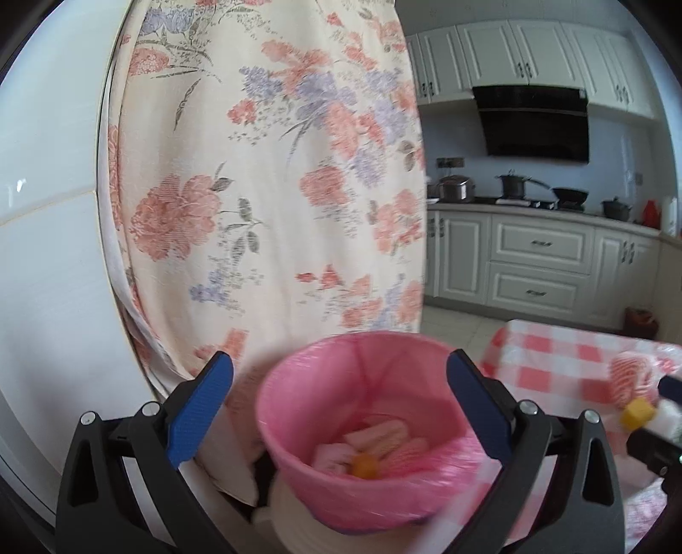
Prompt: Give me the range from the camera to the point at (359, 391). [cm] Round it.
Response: 37 cm

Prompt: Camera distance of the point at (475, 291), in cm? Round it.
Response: 167 cm

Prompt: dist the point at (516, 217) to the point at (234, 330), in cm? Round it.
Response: 168 cm

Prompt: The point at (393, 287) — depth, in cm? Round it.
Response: 60 cm

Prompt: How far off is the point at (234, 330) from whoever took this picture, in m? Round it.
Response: 0.31 m

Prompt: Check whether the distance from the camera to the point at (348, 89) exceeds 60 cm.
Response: no

